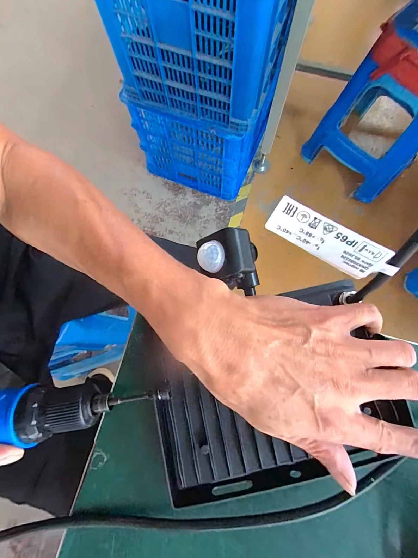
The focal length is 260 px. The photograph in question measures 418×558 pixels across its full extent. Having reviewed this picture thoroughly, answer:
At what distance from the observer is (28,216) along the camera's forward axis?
0.661 ft

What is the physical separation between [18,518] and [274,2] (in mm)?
1630

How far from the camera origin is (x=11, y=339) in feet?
1.18

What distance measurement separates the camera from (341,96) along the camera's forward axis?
0.87m

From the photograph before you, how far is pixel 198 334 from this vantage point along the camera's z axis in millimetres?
147

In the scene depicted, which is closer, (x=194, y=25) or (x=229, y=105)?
(x=194, y=25)

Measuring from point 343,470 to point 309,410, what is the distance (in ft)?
0.18

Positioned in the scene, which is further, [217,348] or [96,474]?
[96,474]

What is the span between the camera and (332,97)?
1117mm

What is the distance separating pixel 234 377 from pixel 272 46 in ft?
2.58

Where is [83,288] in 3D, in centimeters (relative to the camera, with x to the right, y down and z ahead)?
(-19.6, 1.5, 40.0)

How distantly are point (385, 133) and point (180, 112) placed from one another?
1043mm

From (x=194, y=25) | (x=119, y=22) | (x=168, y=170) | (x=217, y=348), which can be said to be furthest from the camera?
(x=168, y=170)

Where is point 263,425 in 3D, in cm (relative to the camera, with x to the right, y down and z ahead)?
(3.2, 8.5, 14.9)

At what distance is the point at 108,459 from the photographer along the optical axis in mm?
200

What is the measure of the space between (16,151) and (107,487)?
275 millimetres

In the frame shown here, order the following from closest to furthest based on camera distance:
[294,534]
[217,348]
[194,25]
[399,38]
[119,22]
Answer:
[217,348]
[294,534]
[194,25]
[119,22]
[399,38]

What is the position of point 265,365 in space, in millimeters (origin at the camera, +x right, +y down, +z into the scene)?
(32, 50, 146)

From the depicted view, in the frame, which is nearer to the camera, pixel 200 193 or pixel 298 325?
pixel 298 325

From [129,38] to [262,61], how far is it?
31.9cm

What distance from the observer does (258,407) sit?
0.480 ft

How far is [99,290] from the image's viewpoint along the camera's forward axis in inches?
16.15

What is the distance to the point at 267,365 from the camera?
0.480 feet
